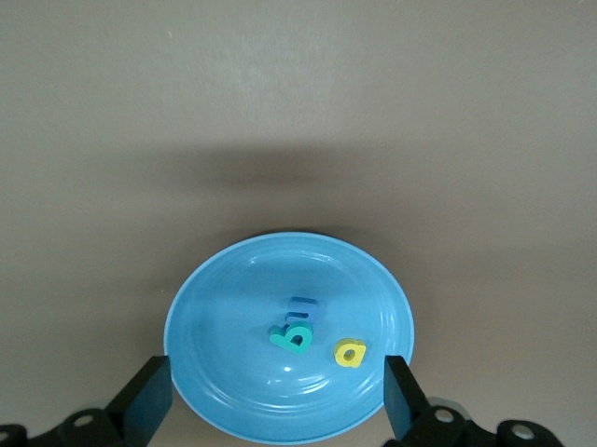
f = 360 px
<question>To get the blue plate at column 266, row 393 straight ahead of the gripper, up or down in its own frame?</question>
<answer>Down.</answer>
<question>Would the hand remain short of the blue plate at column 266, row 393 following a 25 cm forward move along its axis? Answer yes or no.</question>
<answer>No.</answer>
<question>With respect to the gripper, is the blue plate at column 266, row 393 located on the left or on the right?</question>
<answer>Left.</answer>
